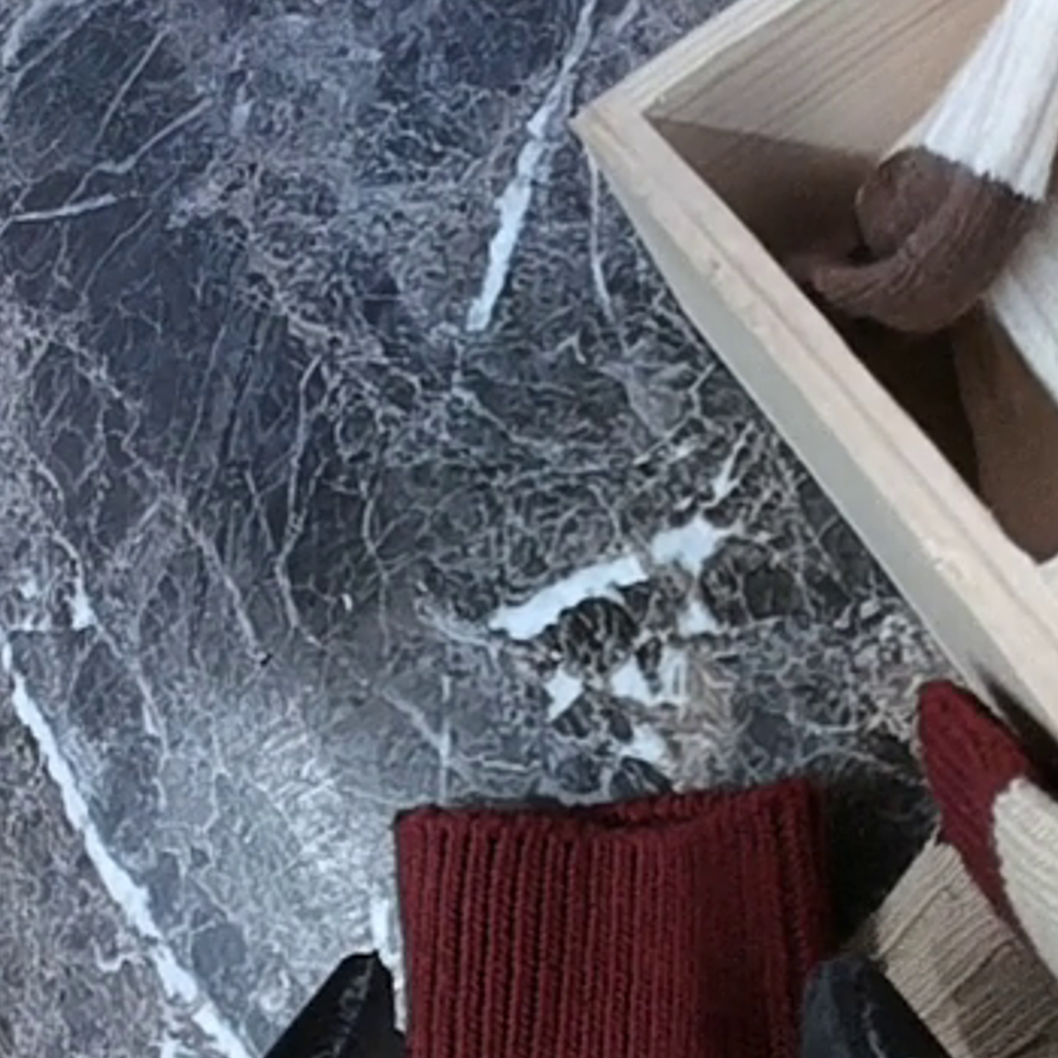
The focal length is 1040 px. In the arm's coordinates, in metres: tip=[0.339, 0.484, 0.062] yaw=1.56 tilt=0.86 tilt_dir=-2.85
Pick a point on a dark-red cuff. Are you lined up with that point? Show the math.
Dark-red cuff: at (607, 953)
Going straight down, the gripper lands at: (691, 973)
Gap right in the image ≈ -0.011 m
Gap up in the image ≈ 0.003 m
Image right, in the arm's axes = (cos(yaw), sin(yaw)) = (cos(1.56), sin(1.56)) = (0.011, 1.000)
Image up, in the arm's axes = (-sin(yaw), cos(yaw)) = (-1.000, 0.011)
Move = gap right × image right + gap up × image up = -0.011 × (0.011, 1.000) + 0.003 × (-1.000, 0.011) = (-0.003, -0.011) m
Goal = tip + move = (0.339, 0.484) + (-0.003, -0.011) = (0.336, 0.473) m
Distance to move = √((-0.003)² + (-0.011)²) = 0.011 m
Lined up (within 0.02 m)? 0.011 < 0.02, so yes
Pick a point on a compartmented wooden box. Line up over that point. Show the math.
Compartmented wooden box: at (753, 128)
Going straight down, the gripper lands at: (691, 973)
Gap right in the image ≈ 0.019 m
Gap up in the image ≈ 0.103 m
Image right, in the arm's axes = (cos(yaw), sin(yaw)) = (cos(1.56), sin(1.56)) = (0.011, 1.000)
Image up, in the arm's axes = (-sin(yaw), cos(yaw)) = (-1.000, 0.011)
Move = gap right × image right + gap up × image up = 0.019 × (0.011, 1.000) + 0.103 × (-1.000, 0.011) = (-0.103, 0.020) m
Goal = tip + move = (0.339, 0.484) + (-0.103, 0.020) = (0.236, 0.504) m
Distance to move = √((-0.103)² + 0.020²) = 0.105 m
Lined up before the move (within 0.02 m)? 0.105 ≥ 0.02, so no
